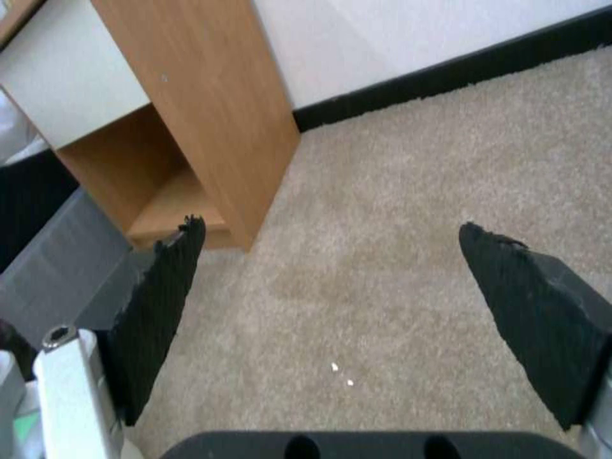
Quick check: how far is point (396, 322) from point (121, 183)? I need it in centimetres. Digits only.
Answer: 74.5
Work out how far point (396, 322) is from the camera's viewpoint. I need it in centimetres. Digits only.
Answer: 40.9
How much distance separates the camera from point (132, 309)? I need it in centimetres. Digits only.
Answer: 7.9
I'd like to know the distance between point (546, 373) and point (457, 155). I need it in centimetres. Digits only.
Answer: 50.3
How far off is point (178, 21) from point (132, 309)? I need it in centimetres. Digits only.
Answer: 55.5
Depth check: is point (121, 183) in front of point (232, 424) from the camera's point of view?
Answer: No
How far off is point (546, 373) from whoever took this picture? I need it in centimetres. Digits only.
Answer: 8.1
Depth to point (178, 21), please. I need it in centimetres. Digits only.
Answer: 52.5
